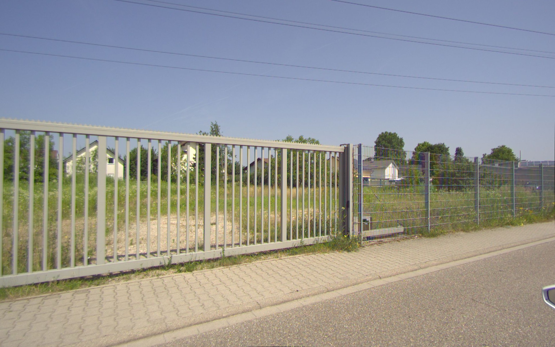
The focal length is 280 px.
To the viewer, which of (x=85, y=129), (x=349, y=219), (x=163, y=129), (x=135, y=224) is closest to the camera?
(x=85, y=129)

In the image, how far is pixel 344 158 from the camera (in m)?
6.19

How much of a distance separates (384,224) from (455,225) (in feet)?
8.55

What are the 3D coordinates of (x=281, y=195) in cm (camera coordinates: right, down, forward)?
(3, 36, 547)

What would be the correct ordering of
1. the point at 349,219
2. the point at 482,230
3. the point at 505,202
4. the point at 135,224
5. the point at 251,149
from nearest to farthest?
the point at 251,149 → the point at 349,219 → the point at 482,230 → the point at 135,224 → the point at 505,202

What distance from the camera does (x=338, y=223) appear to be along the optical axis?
6.13 m

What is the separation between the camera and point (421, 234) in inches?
278

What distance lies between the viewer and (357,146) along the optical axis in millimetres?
6137

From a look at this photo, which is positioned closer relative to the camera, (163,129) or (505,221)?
(163,129)

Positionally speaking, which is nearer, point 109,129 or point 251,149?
point 109,129

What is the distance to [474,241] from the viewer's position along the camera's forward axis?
21.1 ft

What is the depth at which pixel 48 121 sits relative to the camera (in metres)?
3.63

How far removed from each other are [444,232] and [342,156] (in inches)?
141

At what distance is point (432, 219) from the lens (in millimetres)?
8488

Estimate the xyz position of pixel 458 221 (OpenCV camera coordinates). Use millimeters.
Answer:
(5241, 1295, 8353)

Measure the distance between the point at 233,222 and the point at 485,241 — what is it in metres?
6.72

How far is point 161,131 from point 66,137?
1.18 m

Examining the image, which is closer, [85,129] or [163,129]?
[85,129]

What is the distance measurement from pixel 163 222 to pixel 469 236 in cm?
873

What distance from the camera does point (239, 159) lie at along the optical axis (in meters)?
4.92

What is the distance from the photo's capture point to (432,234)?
23.0 ft

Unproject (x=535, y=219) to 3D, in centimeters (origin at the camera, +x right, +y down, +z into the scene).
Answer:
(896, 148, 996)

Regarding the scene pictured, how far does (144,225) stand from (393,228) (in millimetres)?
7266
